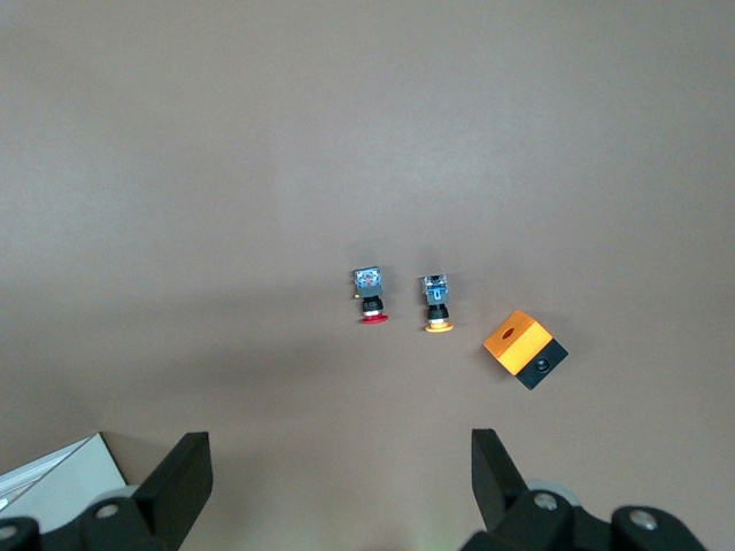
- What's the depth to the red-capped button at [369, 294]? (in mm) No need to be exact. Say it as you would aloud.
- six hundred thirteen millimetres
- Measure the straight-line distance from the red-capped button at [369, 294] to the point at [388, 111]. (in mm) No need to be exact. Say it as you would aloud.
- two hundred fifty millimetres
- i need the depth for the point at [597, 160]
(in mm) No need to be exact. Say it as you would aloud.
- six hundred eighteen millimetres
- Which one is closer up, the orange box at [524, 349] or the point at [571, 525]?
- the point at [571, 525]
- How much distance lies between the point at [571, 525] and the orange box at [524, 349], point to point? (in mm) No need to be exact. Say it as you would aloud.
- five hundred eight millimetres
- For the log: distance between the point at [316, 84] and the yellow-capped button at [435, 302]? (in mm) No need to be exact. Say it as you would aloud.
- three hundred thirty-six millimetres
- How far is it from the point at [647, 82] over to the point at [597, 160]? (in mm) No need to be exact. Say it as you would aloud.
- one hundred twenty-one millimetres
